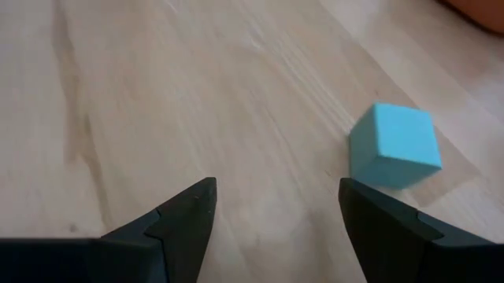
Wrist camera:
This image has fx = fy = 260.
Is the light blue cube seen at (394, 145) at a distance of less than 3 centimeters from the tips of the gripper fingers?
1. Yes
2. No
2
